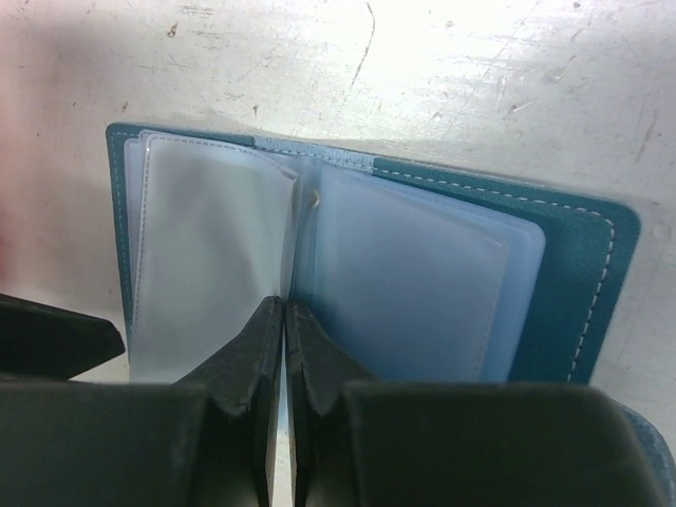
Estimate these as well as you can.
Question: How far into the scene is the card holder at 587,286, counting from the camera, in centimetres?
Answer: It's 11.9cm away.

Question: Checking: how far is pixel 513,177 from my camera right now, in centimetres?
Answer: The depth is 11.8cm.

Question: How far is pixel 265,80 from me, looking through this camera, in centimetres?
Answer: Roughly 13.5cm from the viewpoint.

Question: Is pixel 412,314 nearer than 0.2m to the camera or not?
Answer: Yes

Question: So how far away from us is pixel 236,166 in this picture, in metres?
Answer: Estimated at 0.142m.

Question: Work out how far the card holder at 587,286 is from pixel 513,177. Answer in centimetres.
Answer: About 3.2cm.

